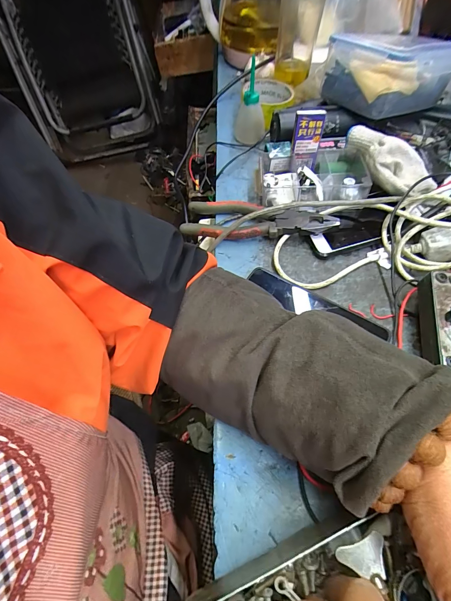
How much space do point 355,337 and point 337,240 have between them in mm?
212

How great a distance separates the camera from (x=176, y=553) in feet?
1.123

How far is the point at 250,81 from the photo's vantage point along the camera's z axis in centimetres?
50.6

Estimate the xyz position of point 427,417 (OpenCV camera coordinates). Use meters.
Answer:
(0.102, 0.059, 0.158)

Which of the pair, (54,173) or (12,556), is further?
(54,173)

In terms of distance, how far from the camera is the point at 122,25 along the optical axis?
1.169m

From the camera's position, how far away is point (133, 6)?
1058 mm

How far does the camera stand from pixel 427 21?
566 mm

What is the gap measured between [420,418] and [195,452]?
424mm

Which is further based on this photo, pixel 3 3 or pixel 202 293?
pixel 3 3

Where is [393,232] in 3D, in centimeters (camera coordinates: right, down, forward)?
(20.8, -8.4, 38.5)

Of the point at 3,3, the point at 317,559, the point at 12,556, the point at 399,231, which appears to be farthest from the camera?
the point at 3,3

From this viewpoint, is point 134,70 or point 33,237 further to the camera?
point 134,70

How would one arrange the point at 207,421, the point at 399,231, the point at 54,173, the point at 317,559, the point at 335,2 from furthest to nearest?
1. the point at 207,421
2. the point at 335,2
3. the point at 399,231
4. the point at 317,559
5. the point at 54,173

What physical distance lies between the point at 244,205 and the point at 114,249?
25.5cm

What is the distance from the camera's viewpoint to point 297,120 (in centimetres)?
39.1

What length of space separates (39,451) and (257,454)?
0.580 ft

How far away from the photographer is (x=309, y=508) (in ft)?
0.833

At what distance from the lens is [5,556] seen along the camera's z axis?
0.141 m

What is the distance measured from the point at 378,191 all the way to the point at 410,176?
0.047 metres

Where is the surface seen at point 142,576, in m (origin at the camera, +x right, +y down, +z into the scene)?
(-0.070, 0.232, 0.261)

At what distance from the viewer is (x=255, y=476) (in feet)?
0.871

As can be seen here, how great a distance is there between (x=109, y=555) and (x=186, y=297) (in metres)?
0.207
